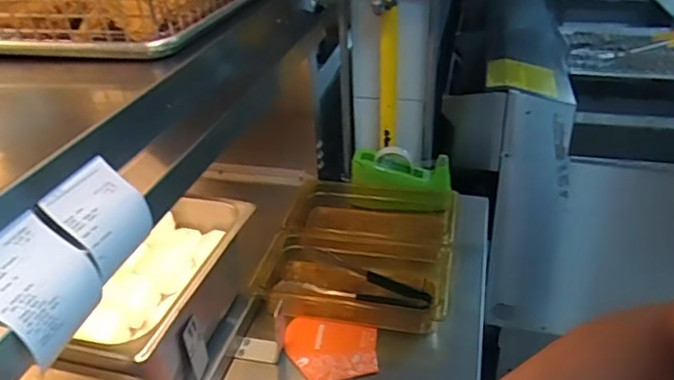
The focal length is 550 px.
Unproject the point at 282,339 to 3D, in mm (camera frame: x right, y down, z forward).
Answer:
(-81, 222, 833)

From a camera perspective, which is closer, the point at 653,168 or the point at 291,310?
the point at 291,310

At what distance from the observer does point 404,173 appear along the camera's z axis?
44.17 inches

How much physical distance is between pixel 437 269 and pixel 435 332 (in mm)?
129

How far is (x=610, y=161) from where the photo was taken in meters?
1.181

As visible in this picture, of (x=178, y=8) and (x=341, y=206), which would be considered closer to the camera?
(x=178, y=8)

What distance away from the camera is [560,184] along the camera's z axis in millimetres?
1227

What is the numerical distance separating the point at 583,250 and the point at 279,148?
2.528ft

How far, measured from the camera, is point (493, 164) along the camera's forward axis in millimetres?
1226

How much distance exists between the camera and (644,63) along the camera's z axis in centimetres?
146.8

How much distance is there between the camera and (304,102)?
3.561 feet

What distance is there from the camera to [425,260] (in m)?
0.954

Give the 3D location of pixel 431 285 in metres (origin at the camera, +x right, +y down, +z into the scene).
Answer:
(0.164, 0.164, 0.963)

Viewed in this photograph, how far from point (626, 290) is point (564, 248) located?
19.6cm

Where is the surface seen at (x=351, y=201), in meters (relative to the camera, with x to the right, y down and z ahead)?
(0.029, 0.023, 1.135)

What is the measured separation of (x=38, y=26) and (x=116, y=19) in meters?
0.102

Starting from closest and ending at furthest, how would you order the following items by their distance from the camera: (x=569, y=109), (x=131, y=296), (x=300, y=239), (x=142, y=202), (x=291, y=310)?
1. (x=142, y=202)
2. (x=131, y=296)
3. (x=291, y=310)
4. (x=300, y=239)
5. (x=569, y=109)

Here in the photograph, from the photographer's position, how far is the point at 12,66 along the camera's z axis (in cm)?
71.8

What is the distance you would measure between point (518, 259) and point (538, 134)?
0.346 meters

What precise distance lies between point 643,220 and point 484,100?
47.0cm

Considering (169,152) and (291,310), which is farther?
(169,152)

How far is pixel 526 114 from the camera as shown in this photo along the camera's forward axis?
114.6cm

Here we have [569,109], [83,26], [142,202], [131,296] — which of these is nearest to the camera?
[142,202]
